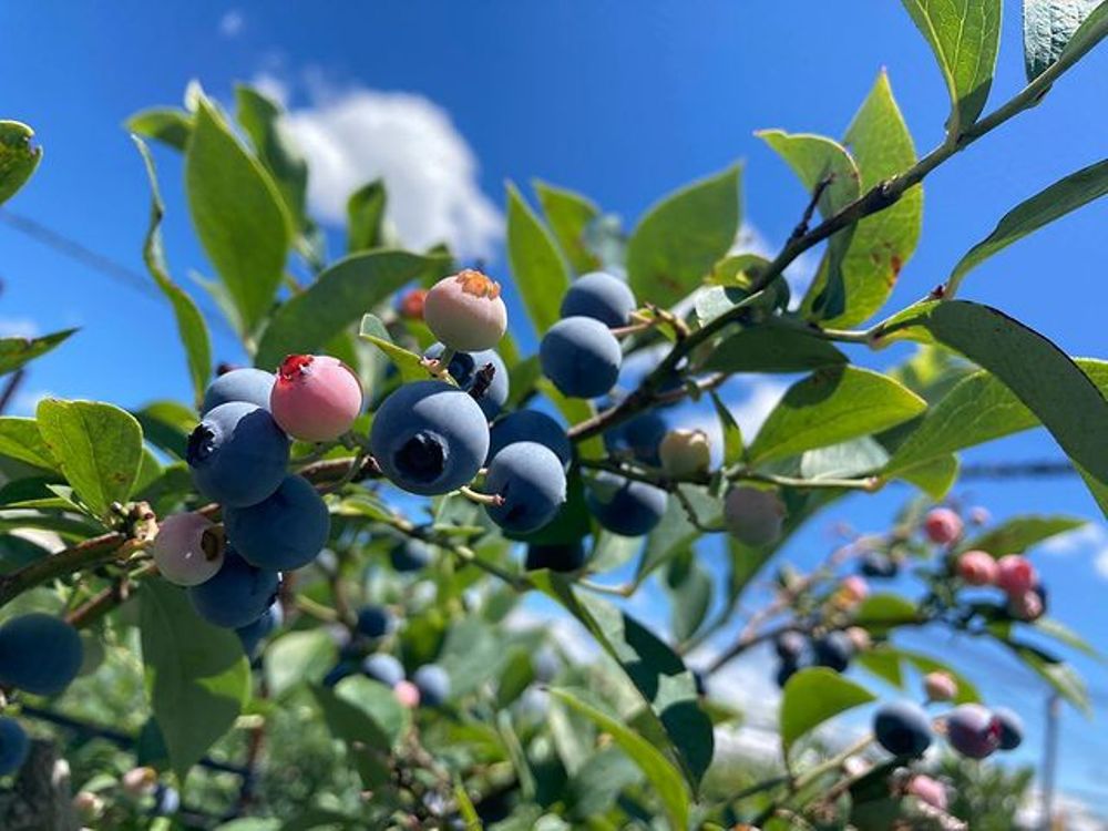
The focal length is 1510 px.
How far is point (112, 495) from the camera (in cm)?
21.5
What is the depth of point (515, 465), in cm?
21.7
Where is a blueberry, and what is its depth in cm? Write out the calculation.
Pixel: (430, 438)
Edge pixels: (372, 427), (488, 449)
Apparent size = √((488 − 372)² + (449 − 427)²) = 118 px
Physical size ≈ 1.5 cm
Depth = focal length × physical size ÷ apparent size = 1510 × 1.5 ÷ 118 = 19.2 cm
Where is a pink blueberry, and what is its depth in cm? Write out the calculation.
Pixel: (315, 397)
Edge pixels: (274, 386), (360, 410)
Apparent size = √((360 − 274)² + (410 − 386)²) = 89 px
Physical size ≈ 1.2 cm
Depth = focal length × physical size ÷ apparent size = 1510 × 1.2 ÷ 89 = 20.4 cm
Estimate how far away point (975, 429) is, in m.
0.261
